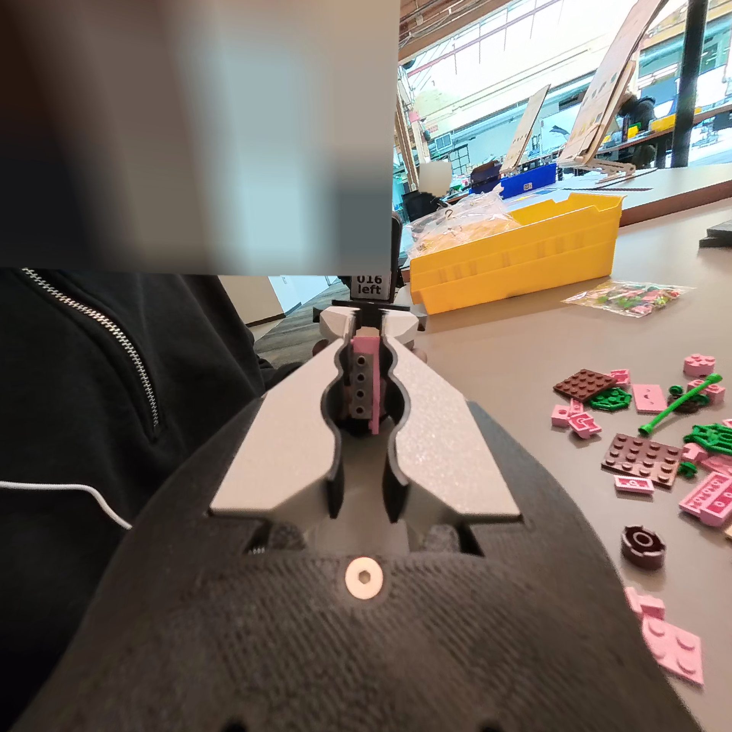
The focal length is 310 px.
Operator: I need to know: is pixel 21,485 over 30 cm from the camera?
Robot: no
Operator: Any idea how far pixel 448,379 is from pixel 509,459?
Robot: 27.1 cm
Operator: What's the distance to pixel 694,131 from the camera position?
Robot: 417.5 cm
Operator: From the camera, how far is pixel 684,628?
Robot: 12.4 cm
